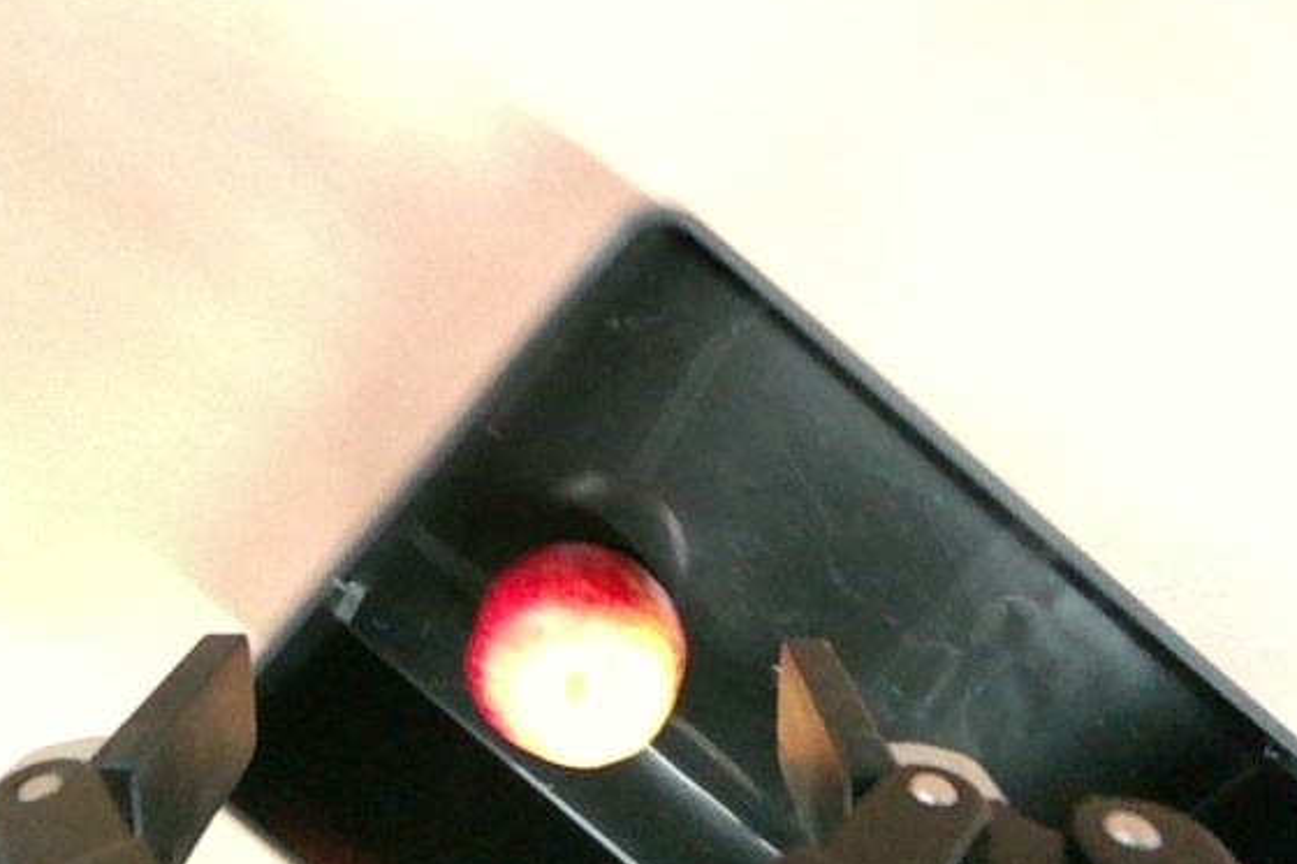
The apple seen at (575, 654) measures 3 inches across.
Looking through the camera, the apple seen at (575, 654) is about 12 inches away.
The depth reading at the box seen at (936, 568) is 13 inches.
